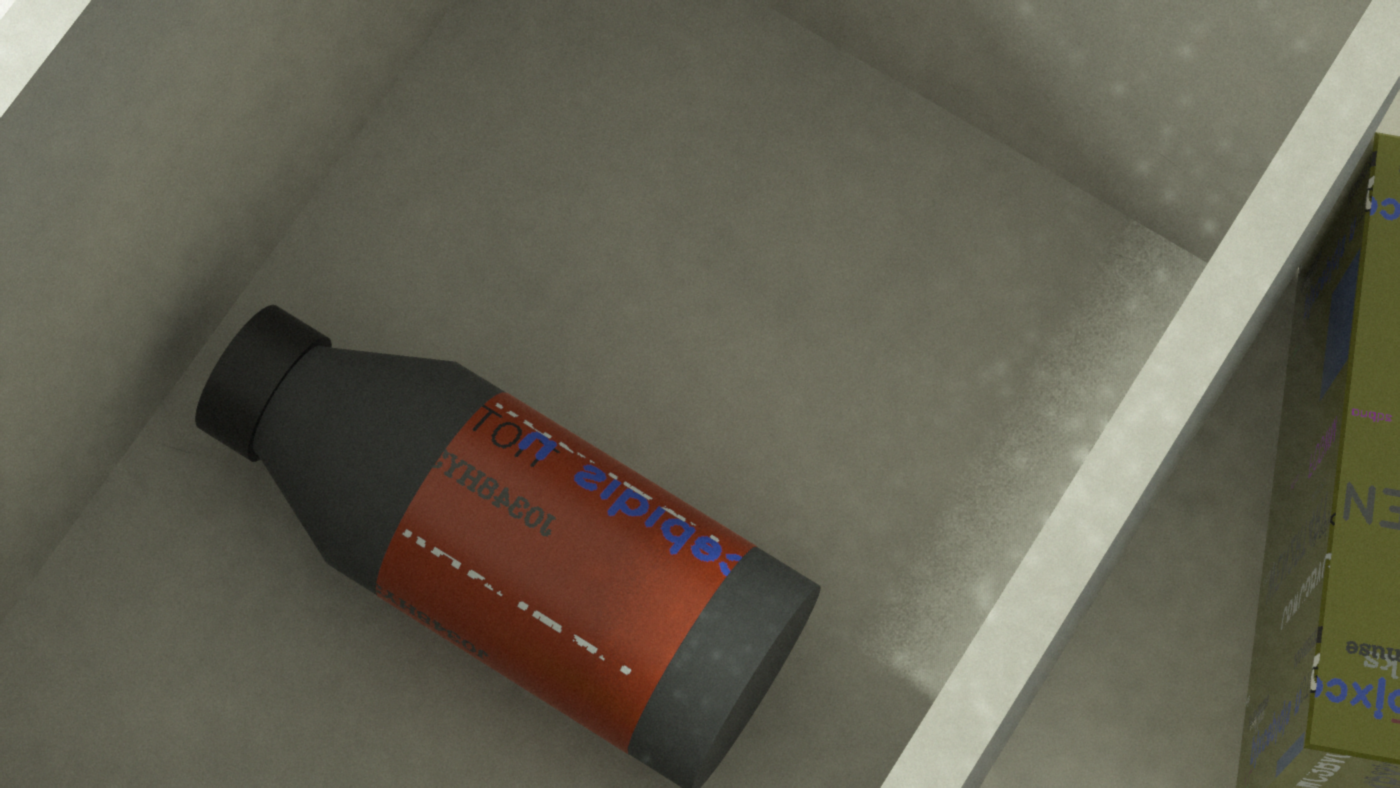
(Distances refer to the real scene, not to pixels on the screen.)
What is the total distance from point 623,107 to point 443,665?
0.432ft

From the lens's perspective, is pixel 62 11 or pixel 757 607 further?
pixel 757 607

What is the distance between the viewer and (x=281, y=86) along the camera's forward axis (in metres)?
0.646

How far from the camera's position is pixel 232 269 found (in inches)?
26.85

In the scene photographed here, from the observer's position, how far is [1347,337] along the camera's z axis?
62.8 cm

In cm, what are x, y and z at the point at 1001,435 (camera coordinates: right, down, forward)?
(6.5, 0.9, 69.1)

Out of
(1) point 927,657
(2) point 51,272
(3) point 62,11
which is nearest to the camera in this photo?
(3) point 62,11

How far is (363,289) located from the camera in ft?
2.290

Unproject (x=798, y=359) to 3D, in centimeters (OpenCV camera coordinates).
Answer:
(2.1, -0.7, 69.6)

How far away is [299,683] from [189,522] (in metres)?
0.042

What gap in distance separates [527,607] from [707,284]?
0.102 meters

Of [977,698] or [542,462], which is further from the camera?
[542,462]

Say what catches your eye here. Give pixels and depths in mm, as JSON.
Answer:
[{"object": "bottle", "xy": [515, 540], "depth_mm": 631}]

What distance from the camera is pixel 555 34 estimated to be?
71.9cm

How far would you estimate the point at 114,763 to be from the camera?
2.177 feet

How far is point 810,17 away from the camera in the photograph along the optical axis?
71.4 centimetres

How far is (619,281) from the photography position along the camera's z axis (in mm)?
700

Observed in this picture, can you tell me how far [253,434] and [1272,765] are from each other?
0.213 m
